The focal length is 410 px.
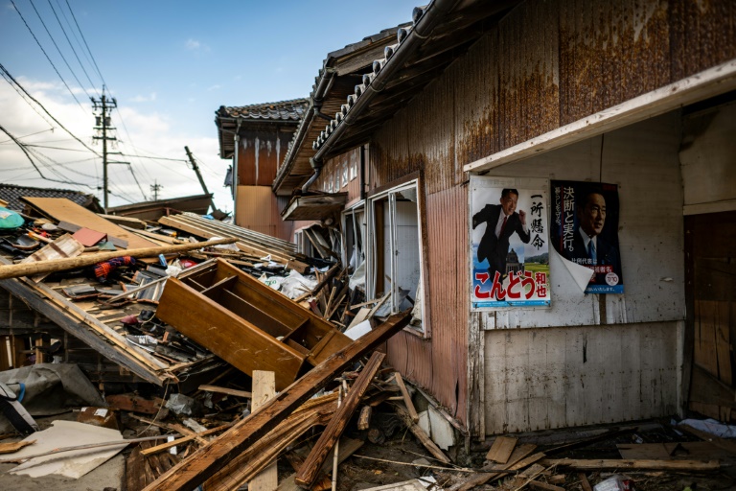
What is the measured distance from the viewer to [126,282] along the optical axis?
756 centimetres

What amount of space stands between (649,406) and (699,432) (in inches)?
18.2

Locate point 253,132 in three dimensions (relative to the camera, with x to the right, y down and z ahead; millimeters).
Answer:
(-5169, -5083, 18719)

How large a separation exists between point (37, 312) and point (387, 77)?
20.5 ft

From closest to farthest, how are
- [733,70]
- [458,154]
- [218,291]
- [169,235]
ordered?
[733,70], [458,154], [218,291], [169,235]

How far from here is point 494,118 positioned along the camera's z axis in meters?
3.82

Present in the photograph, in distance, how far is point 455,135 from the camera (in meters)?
4.53

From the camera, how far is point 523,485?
141 inches

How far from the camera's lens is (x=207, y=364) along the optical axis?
568 centimetres

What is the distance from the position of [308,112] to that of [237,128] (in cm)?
1157

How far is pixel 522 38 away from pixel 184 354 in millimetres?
5411

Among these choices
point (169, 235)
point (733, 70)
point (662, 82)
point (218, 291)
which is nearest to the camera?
point (733, 70)

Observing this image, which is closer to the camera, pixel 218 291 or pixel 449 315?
pixel 449 315

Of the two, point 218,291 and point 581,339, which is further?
point 218,291

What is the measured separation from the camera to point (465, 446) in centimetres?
412

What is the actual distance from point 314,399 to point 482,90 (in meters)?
3.90

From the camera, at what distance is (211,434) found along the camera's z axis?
191 inches

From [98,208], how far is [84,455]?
16.4 metres

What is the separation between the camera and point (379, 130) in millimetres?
6980

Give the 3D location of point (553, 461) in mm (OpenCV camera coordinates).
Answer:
(1719, 2003, 3844)

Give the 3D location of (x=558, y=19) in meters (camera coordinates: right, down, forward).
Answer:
(1.39, -1.65, 3.03)

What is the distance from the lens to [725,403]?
4.33 metres
